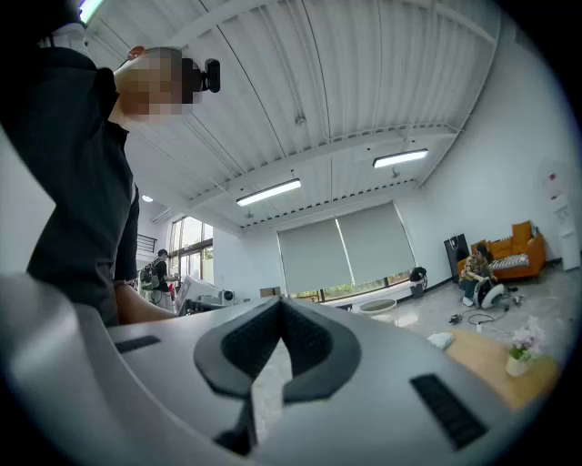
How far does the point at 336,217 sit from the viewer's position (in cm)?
388.2

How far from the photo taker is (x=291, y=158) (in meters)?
2.037

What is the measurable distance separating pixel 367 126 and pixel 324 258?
10.436 ft

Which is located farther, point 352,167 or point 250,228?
point 250,228

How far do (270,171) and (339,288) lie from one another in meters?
3.302

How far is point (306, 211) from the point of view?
392.2cm

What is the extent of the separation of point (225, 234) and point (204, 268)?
5.895 feet

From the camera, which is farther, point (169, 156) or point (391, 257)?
point (391, 257)

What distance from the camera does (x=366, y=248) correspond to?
341.2 centimetres

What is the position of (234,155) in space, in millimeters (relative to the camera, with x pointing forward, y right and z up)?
(1852, -815, 1158)

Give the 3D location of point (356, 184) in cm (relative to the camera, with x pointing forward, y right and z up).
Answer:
(310.1, 173.1, 116.9)

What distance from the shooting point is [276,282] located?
3.769 metres

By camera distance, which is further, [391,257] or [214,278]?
[214,278]

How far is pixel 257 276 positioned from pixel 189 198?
108.96 inches

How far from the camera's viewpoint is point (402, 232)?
317.6 cm

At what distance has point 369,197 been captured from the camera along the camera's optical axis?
346.5 cm

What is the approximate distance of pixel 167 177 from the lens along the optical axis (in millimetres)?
1822
